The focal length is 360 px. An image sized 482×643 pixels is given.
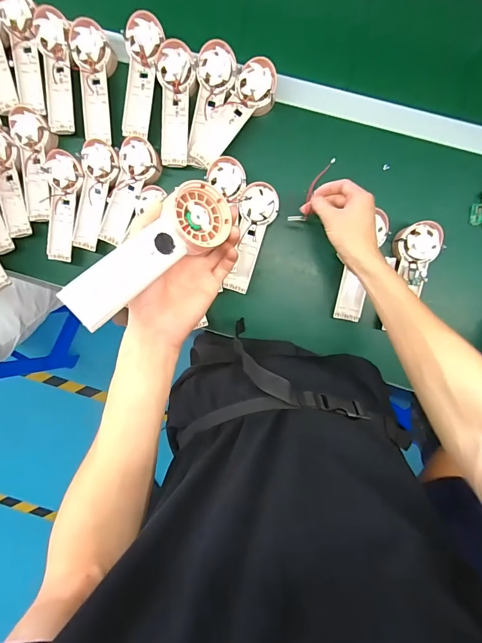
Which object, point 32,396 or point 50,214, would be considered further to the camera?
point 32,396

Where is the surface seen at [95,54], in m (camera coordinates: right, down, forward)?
(-0.232, -0.426, 0.575)

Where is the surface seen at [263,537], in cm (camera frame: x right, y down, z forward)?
(1.4, 13.8, 23.2)

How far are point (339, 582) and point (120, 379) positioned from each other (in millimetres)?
246

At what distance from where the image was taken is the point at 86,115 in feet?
1.980

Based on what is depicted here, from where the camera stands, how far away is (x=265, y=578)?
0.205 metres

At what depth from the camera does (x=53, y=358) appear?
1.399m

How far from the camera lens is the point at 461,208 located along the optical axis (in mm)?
599

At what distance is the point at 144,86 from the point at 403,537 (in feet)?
2.242

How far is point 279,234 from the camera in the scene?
2.005 ft

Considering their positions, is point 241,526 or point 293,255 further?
point 293,255

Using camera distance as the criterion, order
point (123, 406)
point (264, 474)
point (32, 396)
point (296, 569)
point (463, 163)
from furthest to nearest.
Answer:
point (32, 396) → point (463, 163) → point (123, 406) → point (264, 474) → point (296, 569)

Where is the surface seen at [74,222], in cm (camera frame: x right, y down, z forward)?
(-28.6, -17.0, 62.3)

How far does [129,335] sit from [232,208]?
0.160m

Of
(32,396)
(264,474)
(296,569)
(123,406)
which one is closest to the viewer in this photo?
(296,569)

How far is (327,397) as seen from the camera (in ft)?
1.348

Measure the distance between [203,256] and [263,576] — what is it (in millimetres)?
287

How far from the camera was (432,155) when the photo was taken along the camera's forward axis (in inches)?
24.24

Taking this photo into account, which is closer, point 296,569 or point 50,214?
point 296,569

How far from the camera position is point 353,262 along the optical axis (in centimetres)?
44.7

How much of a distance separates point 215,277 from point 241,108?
0.352 meters

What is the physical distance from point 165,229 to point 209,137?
0.332m

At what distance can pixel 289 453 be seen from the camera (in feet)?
1.004
